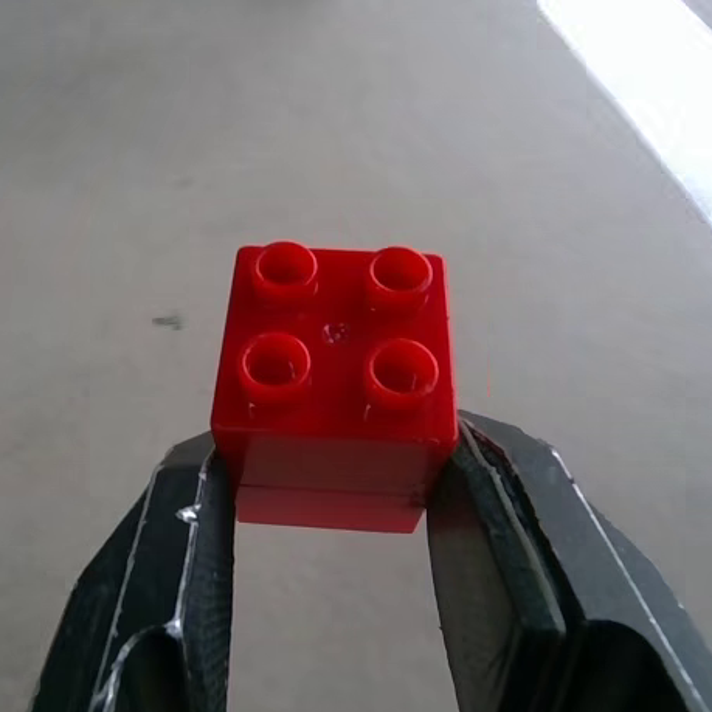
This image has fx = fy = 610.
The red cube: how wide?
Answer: It's about 3.1 cm across.
